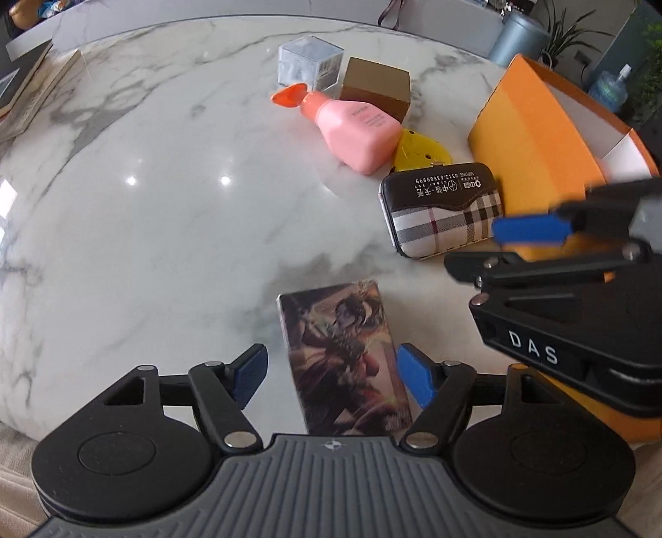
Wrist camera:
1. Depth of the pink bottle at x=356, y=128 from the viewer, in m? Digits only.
0.201
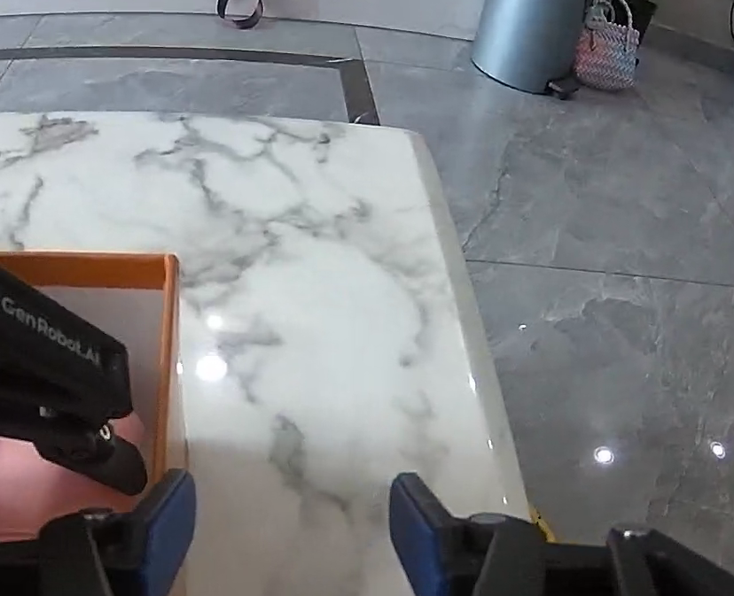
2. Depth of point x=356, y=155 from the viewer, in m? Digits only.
0.465
